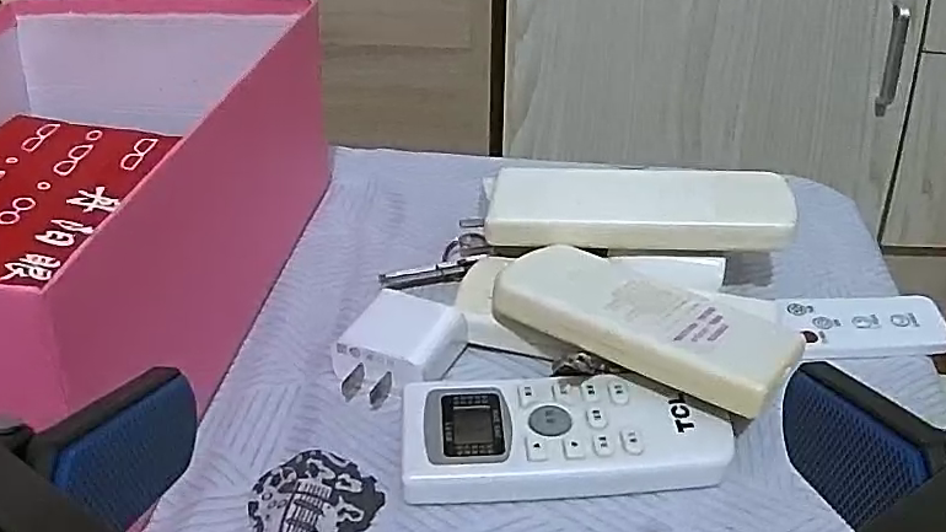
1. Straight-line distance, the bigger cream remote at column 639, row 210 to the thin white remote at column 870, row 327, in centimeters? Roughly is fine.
That's roughly 12 cm.
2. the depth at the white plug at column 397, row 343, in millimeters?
It's roughly 356 mm from the lens.
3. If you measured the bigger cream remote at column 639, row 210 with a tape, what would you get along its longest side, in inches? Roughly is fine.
around 5 in
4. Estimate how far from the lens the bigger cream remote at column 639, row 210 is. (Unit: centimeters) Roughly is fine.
Its depth is about 40 cm.
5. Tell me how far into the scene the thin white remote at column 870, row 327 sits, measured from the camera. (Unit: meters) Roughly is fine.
Looks like 0.39 m.
